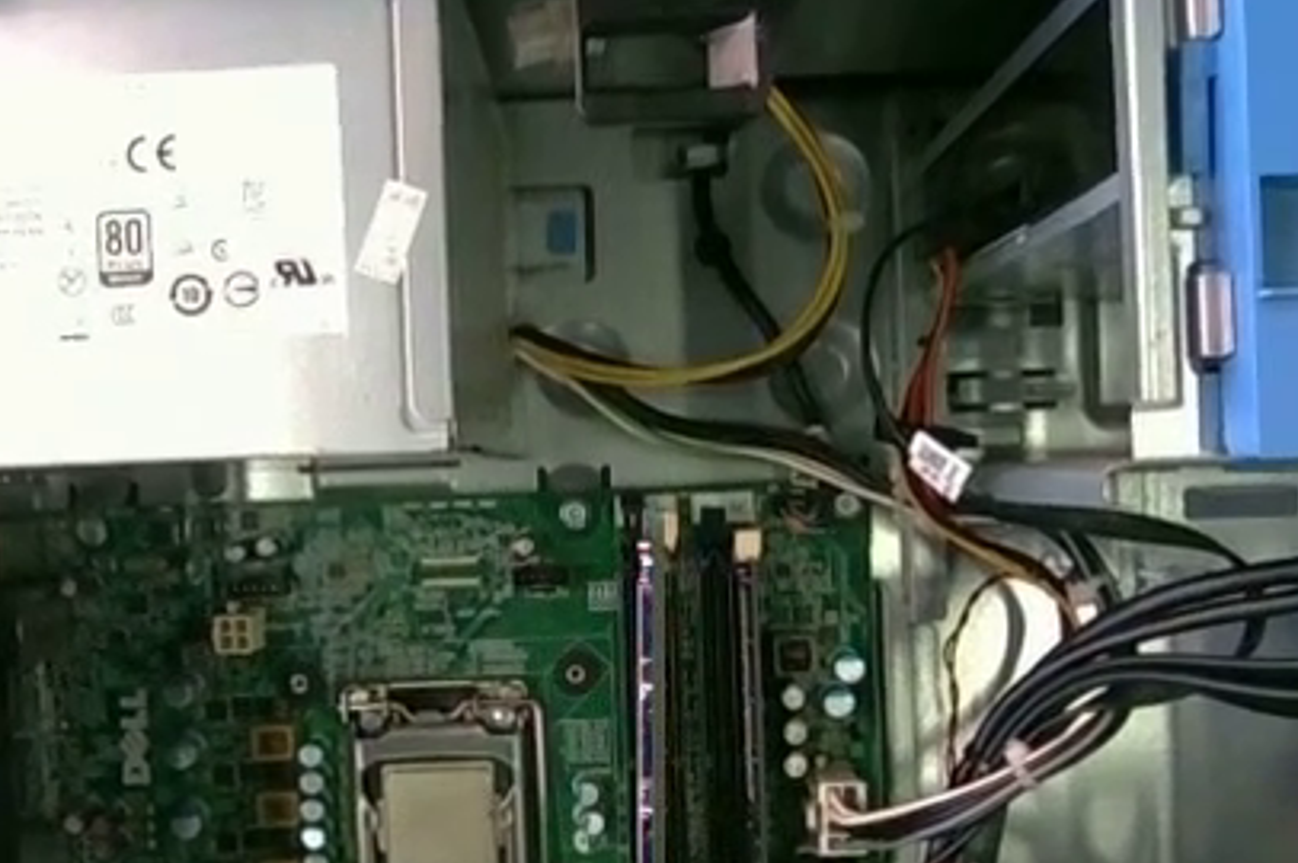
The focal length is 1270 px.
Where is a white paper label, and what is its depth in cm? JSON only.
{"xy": [382, 257], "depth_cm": 20.0}
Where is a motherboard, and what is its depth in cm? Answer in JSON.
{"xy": [334, 762], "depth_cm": 34.2}
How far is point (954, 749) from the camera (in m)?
0.351
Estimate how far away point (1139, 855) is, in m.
0.356
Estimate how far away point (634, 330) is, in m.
0.349
